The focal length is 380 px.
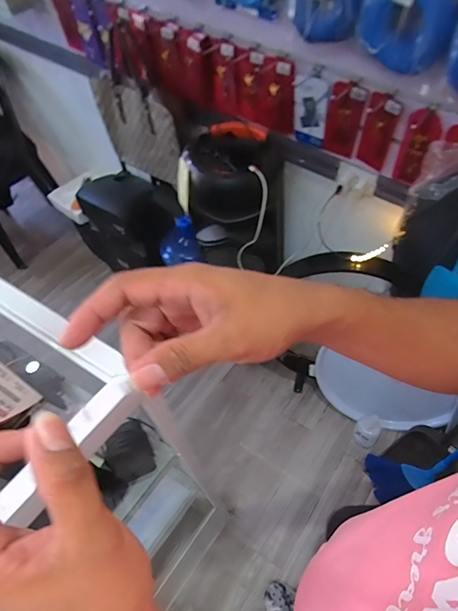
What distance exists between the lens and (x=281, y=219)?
116.0 centimetres

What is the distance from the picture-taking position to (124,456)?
0.64 m

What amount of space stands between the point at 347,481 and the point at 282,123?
118.2 centimetres

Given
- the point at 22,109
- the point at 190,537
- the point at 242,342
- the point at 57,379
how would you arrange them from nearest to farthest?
the point at 242,342 → the point at 57,379 → the point at 190,537 → the point at 22,109

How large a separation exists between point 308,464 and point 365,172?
1026 mm

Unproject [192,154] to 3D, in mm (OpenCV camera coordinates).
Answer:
(-78, -363, 1051)

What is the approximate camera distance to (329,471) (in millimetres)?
1314

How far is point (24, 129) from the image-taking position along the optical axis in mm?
2002

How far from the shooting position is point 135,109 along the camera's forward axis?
127.2 centimetres

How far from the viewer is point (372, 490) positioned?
1.26 metres

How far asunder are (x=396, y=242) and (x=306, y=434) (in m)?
0.83

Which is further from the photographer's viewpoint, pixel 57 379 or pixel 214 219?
pixel 214 219

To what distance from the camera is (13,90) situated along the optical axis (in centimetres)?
182.4

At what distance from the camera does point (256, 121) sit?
1138mm

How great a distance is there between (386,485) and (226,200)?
1120mm

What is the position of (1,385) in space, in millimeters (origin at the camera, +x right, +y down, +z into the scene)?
(-229, 88, 420)

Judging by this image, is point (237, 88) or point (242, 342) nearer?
point (242, 342)

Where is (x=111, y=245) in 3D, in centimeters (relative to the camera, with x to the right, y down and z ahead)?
(-48.0, -23.1, 177.6)

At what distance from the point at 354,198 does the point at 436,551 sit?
40.62 inches

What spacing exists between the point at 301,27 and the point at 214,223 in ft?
1.52

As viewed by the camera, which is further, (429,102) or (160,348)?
(429,102)

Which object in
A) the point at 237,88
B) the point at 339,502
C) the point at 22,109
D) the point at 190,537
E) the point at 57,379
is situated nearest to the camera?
the point at 57,379

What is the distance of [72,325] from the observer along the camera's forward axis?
0.794 ft
